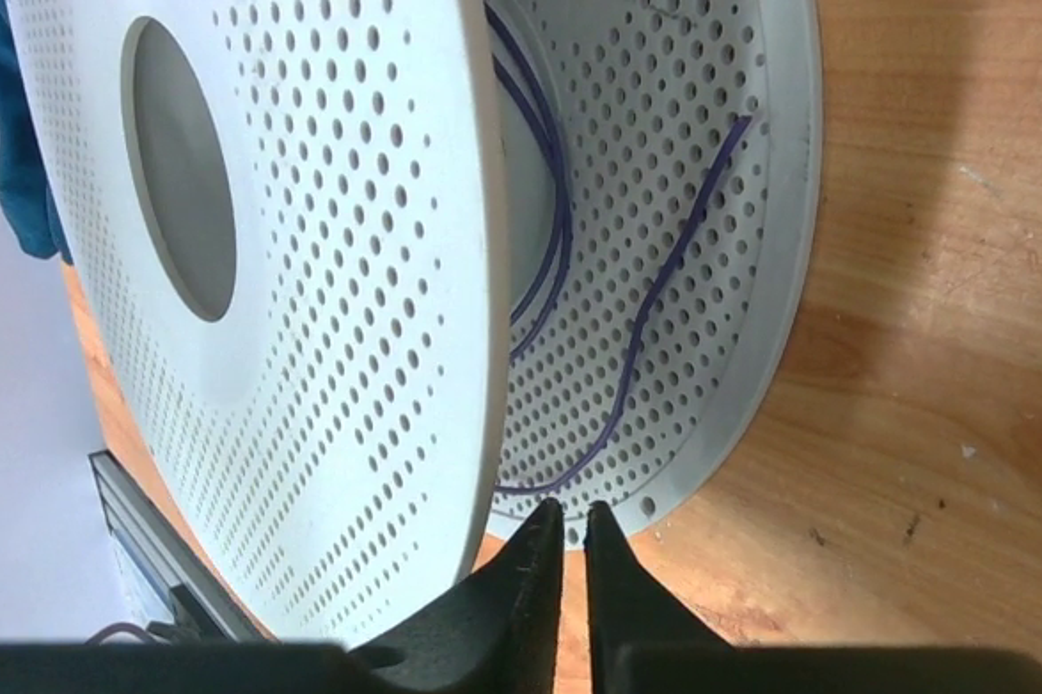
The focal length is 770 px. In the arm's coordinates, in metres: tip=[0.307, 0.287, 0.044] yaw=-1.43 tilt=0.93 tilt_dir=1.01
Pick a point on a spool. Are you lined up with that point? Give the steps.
Spool: at (304, 185)
Where the gripper would land, going straight down: (649, 490)
Gap right in the image ≈ -0.005 m
Gap up in the image ≈ 0.063 m
Image right, in the arm's axes = (cos(yaw), sin(yaw)) = (cos(-1.43), sin(-1.43)) = (0.140, -0.990)
Image up, in the arm's axes = (-sin(yaw), cos(yaw)) = (0.990, 0.140)
Move = gap right · image right + gap up · image up = -0.005 · (0.140, -0.990) + 0.063 · (0.990, 0.140) = (0.062, 0.014) m
New position = tip + move = (0.307, 0.287) + (0.062, 0.014) = (0.369, 0.301) m
Distance to move = √(0.062² + 0.014²) = 0.064 m
Lined up (within 0.02 m)? 0.064 ≥ 0.02, so no
